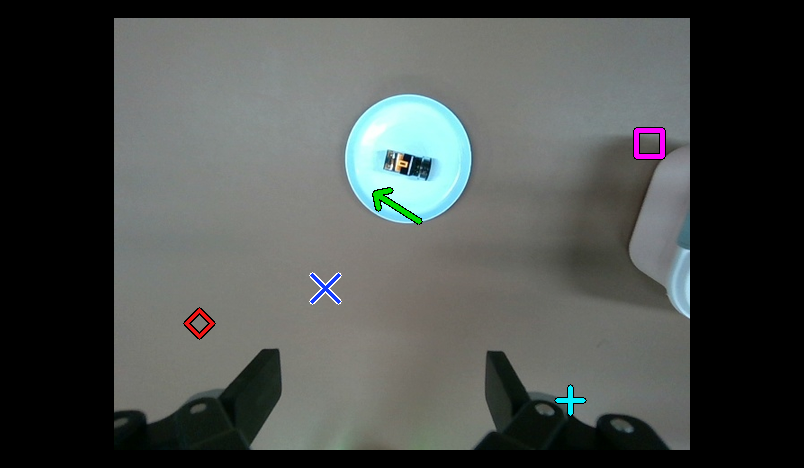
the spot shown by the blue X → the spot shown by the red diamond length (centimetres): 24.2
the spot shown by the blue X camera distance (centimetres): 58.8
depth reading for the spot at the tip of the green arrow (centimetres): 54.1
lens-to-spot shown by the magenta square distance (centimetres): 51.0
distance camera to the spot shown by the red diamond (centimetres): 61.4
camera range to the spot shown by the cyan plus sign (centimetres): 62.4
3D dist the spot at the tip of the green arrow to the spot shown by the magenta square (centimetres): 41.3
